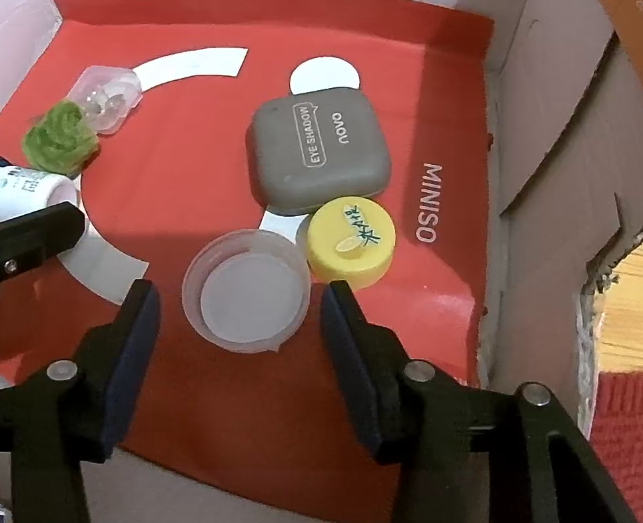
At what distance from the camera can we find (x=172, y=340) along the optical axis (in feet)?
0.431

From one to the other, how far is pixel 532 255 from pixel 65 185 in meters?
0.173

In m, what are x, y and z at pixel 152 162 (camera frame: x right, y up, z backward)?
(-0.071, 0.041, -0.160)

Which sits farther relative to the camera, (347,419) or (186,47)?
(186,47)

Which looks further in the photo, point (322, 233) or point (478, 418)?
point (322, 233)

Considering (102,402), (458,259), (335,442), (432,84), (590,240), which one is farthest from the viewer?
(432,84)

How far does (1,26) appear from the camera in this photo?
151mm

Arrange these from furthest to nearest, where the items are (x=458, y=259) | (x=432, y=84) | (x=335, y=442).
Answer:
(x=432, y=84), (x=458, y=259), (x=335, y=442)

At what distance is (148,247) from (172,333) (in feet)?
0.119

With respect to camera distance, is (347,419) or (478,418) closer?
(478,418)

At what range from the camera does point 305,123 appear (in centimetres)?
14.5

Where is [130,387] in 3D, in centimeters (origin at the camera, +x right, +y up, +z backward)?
(-4.1, -3.0, -8.2)

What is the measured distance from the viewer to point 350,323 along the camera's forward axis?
0.315ft

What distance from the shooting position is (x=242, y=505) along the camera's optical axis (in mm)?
113

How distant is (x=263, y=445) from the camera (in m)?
0.119

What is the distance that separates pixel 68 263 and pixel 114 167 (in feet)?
0.157

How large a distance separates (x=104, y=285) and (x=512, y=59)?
7.91 inches

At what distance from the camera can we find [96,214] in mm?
149

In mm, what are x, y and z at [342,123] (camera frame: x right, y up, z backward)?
(9, 50, -145)

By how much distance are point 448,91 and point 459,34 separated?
0.098 feet

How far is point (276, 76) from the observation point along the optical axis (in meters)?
0.178

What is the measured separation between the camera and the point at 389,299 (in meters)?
0.138

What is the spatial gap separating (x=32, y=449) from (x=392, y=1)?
8.08 inches
